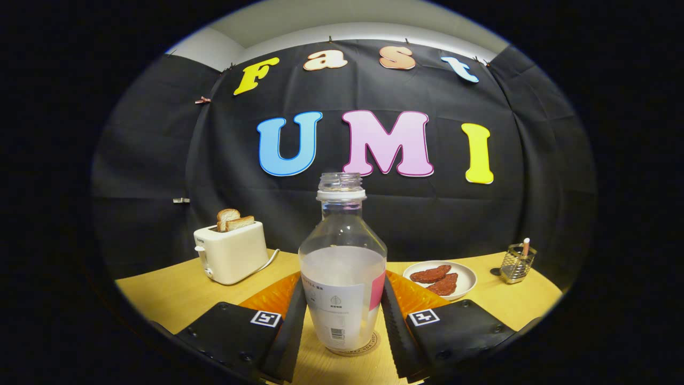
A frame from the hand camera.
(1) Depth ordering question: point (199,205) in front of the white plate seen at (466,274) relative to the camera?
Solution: No.
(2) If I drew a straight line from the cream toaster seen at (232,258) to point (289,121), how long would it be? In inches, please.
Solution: 24.8
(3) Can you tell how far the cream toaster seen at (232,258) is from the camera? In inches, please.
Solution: 13.5
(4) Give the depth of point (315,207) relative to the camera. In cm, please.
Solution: 66.0
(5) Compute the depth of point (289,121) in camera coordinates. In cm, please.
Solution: 64.9
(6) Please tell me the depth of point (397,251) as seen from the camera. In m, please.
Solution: 0.622
